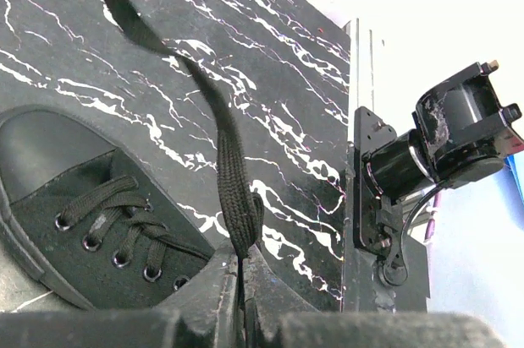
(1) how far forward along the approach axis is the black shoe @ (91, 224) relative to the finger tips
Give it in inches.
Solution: 1.0
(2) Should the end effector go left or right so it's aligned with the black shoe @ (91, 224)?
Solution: left
